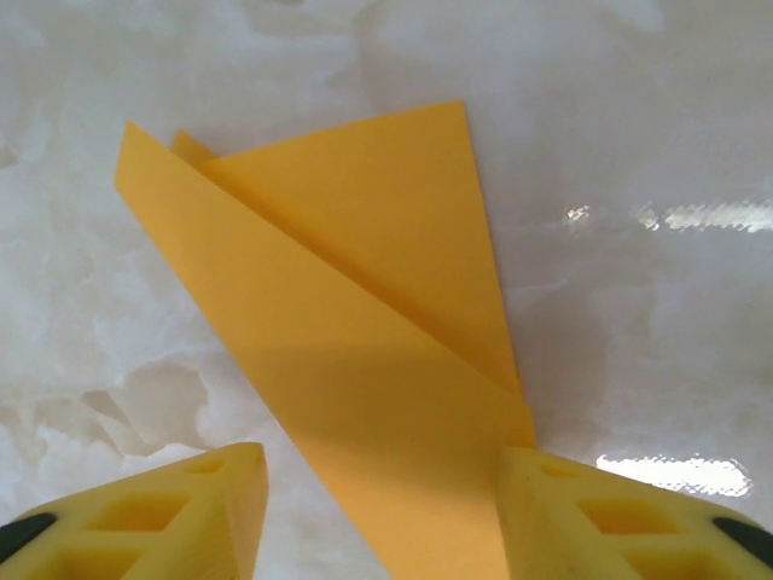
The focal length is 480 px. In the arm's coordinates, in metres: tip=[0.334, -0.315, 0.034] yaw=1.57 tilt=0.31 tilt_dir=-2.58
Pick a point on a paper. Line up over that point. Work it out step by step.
Paper: at (331, 250)
Spot straight below the gripper: (389, 446)
Error right in the picture ≈ -0.014 m
Error up in the picture ≈ 0.041 m
Picture right, in the arm's axes = (cos(yaw), sin(yaw)) = (cos(1.57), sin(1.57)) = (0.001, 1.000)
Picture up, in the arm's axes = (-sin(yaw), cos(yaw)) = (-1.000, 0.001)
Move = error right × picture right + error up × picture up = -0.014 × (0.001, 1.000) + 0.041 × (-1.000, 0.001) = (-0.041, -0.014) m
Goal = tip + move = (0.334, -0.315) + (-0.041, -0.014) = (0.293, -0.329) m
Distance to move = √((-0.041)² + (-0.014)²) = 0.043 m
Lined up before moving (within 0.02 m)? 0.043 ≥ 0.02, so no
